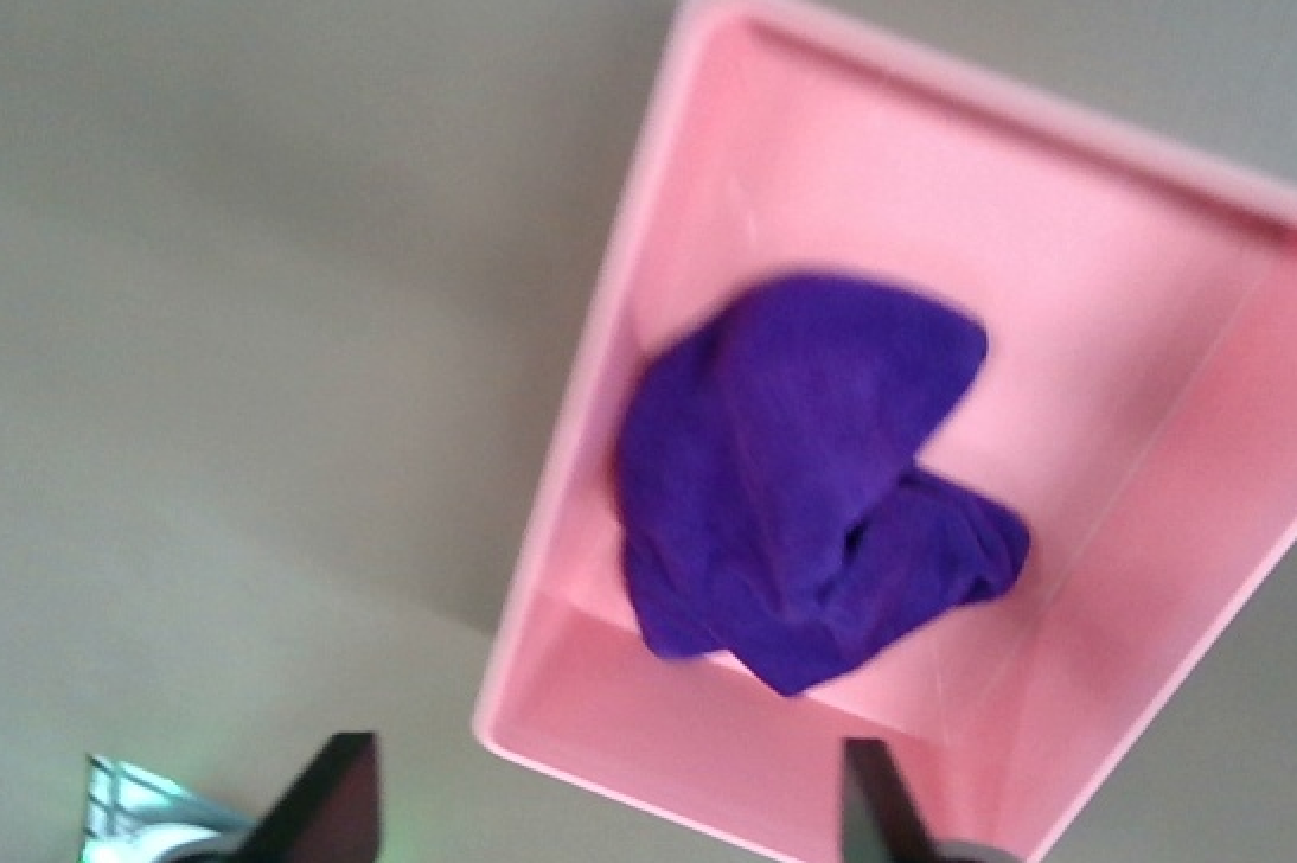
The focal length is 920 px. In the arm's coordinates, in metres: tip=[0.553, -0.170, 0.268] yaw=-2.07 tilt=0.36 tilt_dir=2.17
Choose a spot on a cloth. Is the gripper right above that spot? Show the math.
Cloth: pixel (793, 539)
Going straight down, the gripper lands at: (745, 333)
Error right in the image ≈ 0.025 m
Error up in the image ≈ -0.077 m
Image right, in the arm's axes = (cos(yaw), sin(yaw)) = (cos(-2.07), sin(-2.07)) = (-0.479, -0.878)
Image up, in the arm's axes = (-sin(yaw), cos(yaw)) = (0.878, -0.479)
Move = error right × image right + error up × image up = 0.025 × (-0.479, -0.878) + (-0.077) × (0.878, -0.479) = (-0.080, 0.015) m
Goal = tip + move = (0.553, -0.170) + (-0.080, 0.015) = (0.473, -0.155) m
Distance to move = √((-0.080)² + 0.015²) = 0.081 m
Lined up (within 0.02 m)? 0.081 ≥ 0.02, so no
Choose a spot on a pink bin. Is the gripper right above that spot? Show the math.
Pink bin: pixel (1212, 335)
Going straight down, the gripper lands at: (745, 333)
Error right in the image ≈ 0.191 m
Error up in the image ≈ 0.001 m
Image right, in the arm's axes = (cos(yaw), sin(yaw)) = (cos(-2.07), sin(-2.07)) = (-0.479, -0.878)
Image up, in the arm's axes = (-sin(yaw), cos(yaw)) = (0.878, -0.479)
Move = error right × image right + error up × image up = 0.191 × (-0.479, -0.878) + 0.001 × (0.878, -0.479) = (-0.091, -0.168) m
Goal = tip + move = (0.553, -0.170) + (-0.091, -0.168) = (0.462, -0.338) m
Distance to move = √((-0.091)² + (-0.168)²) = 0.191 m
Lined up (within 0.02 m)? 0.191 ≥ 0.02, so no
